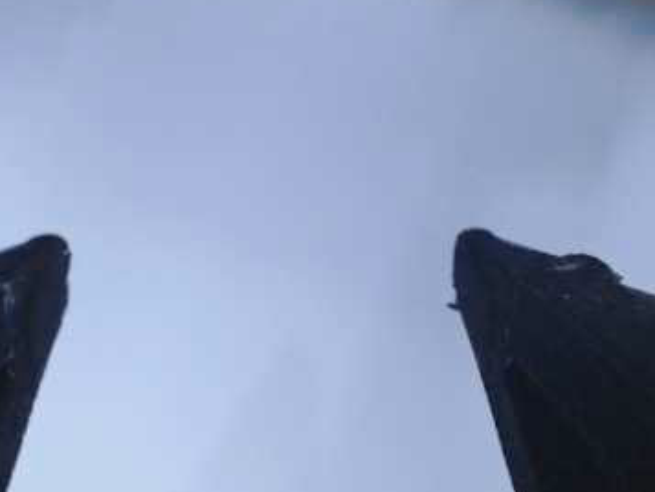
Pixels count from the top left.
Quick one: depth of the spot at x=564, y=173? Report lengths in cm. The camera is separated from the spot at x=564, y=173 by 22.9 centimetres.
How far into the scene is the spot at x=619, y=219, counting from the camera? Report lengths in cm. The range from the camera to the spot at x=619, y=219 is 23.3 centimetres.
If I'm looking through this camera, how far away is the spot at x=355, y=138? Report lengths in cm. Along the camera's viewing axis, the spot at x=355, y=138 is 22.4 centimetres out.
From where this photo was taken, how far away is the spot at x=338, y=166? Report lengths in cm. Along the camera's viewing axis, the spot at x=338, y=166 is 22.7 centimetres out.
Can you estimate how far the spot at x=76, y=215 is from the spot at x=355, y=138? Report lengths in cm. The spot at x=355, y=138 and the spot at x=76, y=215 are 5.8 centimetres apart.
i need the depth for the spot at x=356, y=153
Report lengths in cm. The distance from the camera to the spot at x=356, y=153 is 22.5 centimetres.
